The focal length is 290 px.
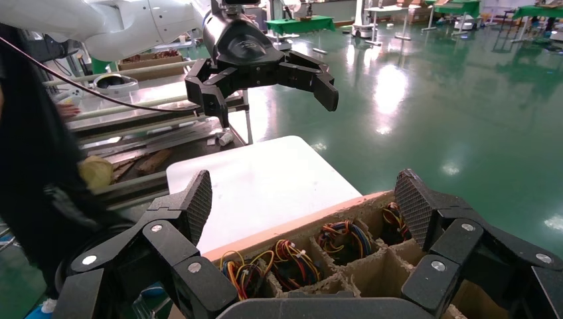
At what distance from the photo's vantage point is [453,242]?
0.289ft

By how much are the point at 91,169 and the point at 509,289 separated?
1.710 meters

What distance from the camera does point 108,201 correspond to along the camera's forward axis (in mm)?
1442

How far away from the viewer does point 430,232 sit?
0.113m

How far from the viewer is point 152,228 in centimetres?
9.8

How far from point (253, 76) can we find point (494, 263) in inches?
9.67

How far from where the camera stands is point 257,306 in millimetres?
65

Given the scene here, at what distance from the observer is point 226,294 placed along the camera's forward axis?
72mm

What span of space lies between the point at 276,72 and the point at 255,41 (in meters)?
0.037

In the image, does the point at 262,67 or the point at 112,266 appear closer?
the point at 112,266

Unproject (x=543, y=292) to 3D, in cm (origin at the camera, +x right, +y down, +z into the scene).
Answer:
(6.8, 3.4, 7.5)

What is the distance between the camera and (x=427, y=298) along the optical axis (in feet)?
0.222

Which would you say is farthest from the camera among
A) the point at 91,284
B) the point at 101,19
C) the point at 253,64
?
the point at 101,19

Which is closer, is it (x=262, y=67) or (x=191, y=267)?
(x=191, y=267)

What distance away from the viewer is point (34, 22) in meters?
0.360

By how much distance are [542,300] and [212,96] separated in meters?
0.225

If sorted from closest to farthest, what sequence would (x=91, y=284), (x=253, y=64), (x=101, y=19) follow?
(x=91, y=284), (x=253, y=64), (x=101, y=19)

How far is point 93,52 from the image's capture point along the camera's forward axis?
0.420m

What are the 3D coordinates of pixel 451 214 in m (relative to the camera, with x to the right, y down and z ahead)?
(0.062, 0.019, 0.106)

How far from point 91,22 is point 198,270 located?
450 mm

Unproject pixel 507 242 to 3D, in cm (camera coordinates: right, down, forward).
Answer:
(7.1, 2.5, 9.1)

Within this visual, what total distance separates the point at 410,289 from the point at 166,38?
470mm
